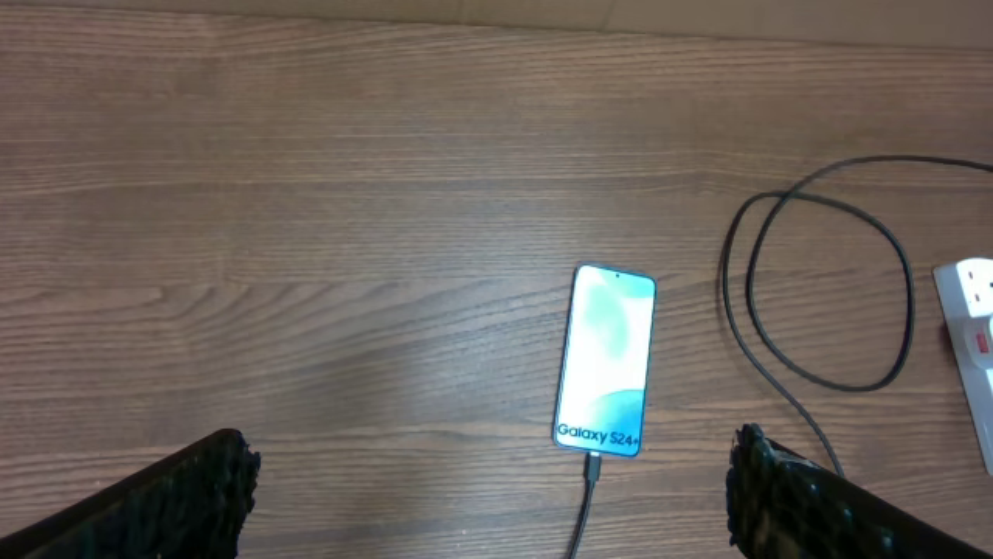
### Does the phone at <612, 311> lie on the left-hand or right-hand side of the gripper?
That's right.

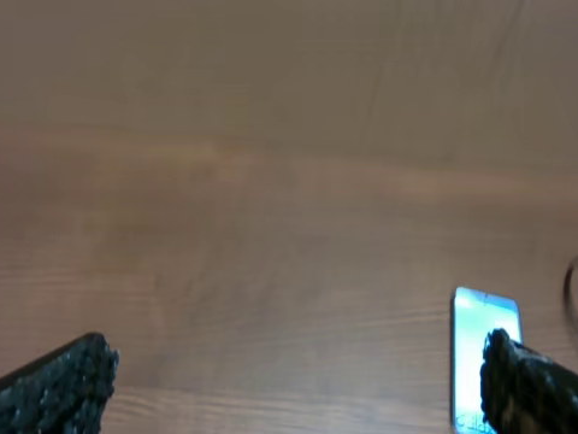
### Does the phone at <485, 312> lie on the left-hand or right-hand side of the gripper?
That's right.

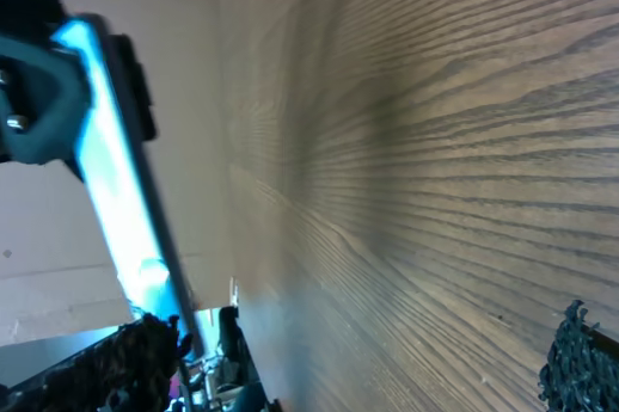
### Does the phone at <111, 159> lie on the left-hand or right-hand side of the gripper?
That's left.

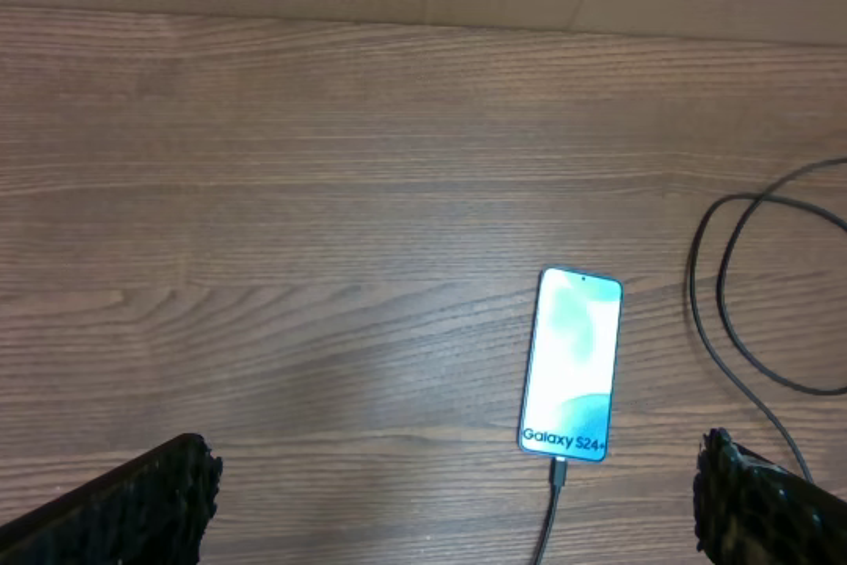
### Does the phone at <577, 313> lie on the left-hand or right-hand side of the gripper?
That's right.

